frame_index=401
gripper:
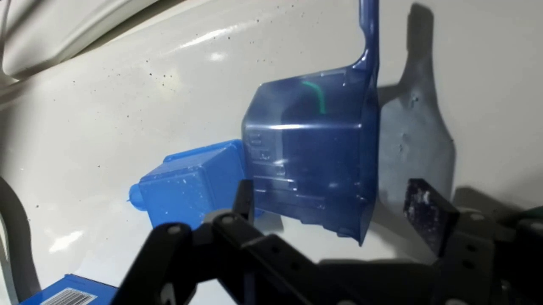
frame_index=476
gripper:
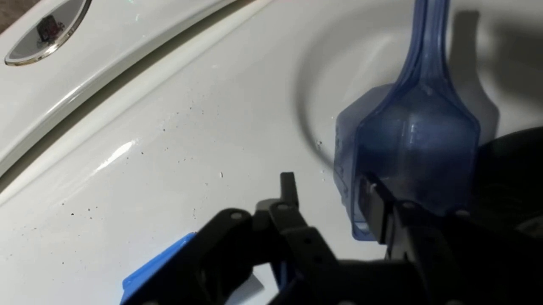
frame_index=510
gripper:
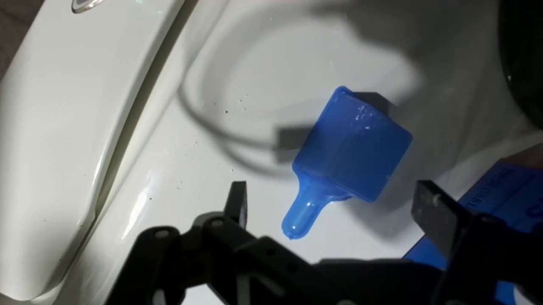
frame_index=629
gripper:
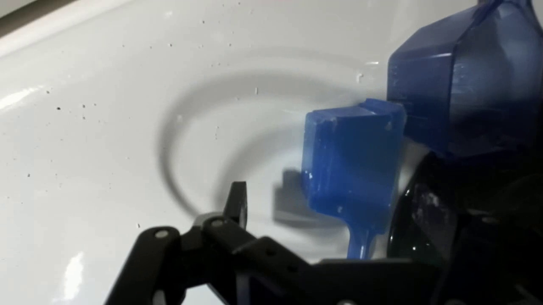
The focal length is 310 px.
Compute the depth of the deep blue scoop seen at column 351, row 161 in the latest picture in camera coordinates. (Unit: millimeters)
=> 174 mm.
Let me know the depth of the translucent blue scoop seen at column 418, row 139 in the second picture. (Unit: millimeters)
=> 178 mm.
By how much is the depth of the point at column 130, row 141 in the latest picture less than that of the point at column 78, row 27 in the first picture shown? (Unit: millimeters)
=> 92 mm.
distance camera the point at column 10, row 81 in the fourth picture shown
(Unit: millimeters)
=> 171 mm.
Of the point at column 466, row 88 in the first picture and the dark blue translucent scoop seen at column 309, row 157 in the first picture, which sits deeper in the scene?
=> The point at column 466, row 88 in the first picture.
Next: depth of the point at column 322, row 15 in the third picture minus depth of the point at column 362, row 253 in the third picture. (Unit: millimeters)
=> -48 mm.
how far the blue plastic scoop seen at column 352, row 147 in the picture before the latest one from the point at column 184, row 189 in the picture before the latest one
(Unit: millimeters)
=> 124 mm.
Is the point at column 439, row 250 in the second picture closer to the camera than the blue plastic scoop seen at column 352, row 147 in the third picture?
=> Yes.
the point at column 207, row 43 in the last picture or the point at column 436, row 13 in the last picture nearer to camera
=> The point at column 207, row 43 in the last picture.
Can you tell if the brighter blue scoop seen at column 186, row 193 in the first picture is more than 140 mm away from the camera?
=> Yes.
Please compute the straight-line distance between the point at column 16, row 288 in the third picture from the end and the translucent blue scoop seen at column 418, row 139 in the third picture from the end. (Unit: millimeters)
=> 318 mm.
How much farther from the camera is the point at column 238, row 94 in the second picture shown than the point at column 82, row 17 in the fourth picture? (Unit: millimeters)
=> 40 mm.
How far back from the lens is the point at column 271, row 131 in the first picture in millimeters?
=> 152 mm.
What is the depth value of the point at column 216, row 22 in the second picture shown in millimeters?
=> 222 mm.
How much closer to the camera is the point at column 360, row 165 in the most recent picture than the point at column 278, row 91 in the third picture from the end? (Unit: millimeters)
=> 43 mm.
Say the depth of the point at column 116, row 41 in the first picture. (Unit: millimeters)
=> 250 mm.
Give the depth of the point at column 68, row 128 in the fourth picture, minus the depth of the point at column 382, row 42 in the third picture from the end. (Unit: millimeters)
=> -29 mm.
